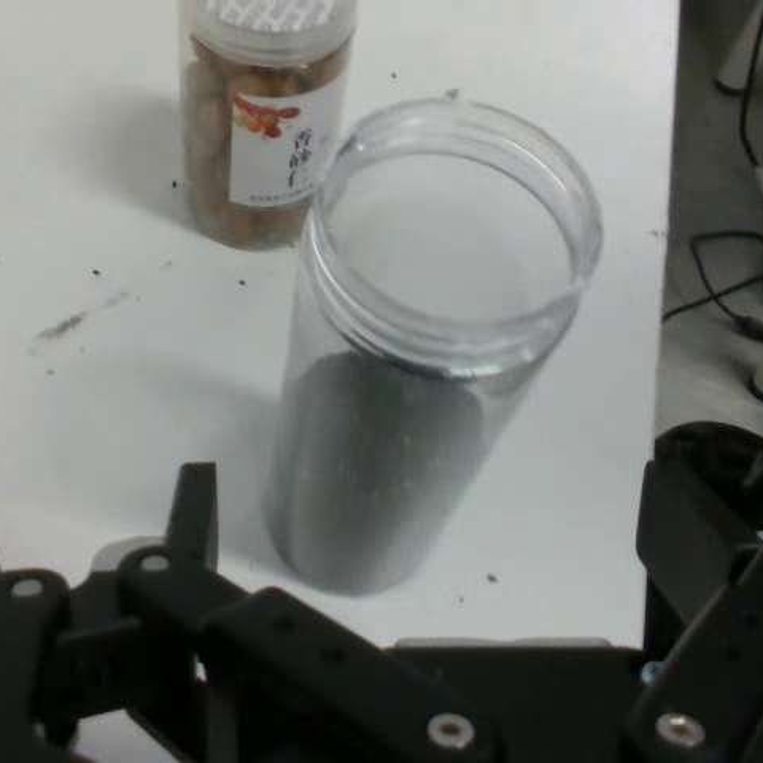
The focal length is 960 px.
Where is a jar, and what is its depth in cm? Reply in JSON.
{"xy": [264, 62], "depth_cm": 32.4}
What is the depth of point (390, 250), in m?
0.200
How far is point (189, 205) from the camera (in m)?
0.421
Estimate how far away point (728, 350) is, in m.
1.075
